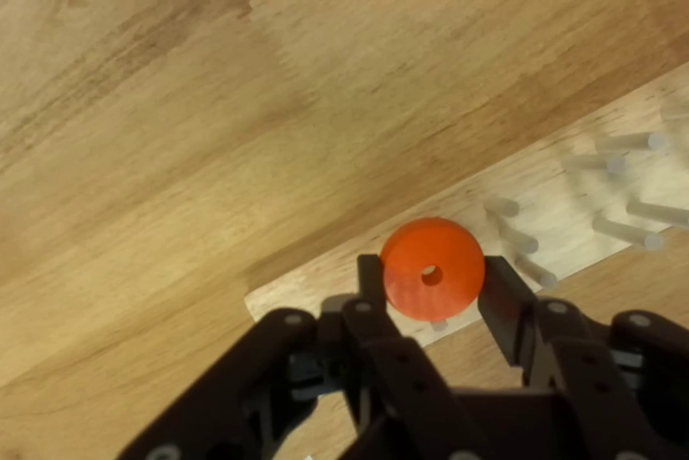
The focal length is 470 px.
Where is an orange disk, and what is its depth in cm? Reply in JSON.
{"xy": [432, 253], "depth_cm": 15.7}
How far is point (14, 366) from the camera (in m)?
0.216
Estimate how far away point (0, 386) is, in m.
0.218
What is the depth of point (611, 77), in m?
0.187
